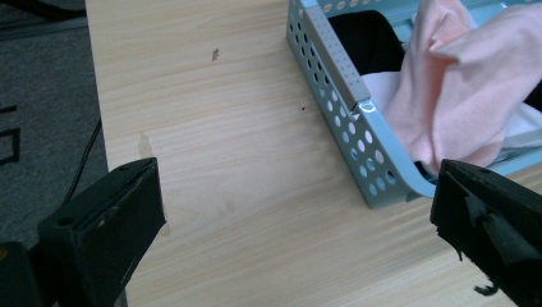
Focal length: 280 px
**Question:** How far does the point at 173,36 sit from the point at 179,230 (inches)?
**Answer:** 8

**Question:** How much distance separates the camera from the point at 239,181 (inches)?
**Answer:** 9

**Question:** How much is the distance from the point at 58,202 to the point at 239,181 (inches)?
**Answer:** 33

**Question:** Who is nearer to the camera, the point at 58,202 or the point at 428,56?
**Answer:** point at 428,56

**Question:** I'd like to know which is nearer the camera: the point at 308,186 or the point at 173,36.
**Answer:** point at 308,186

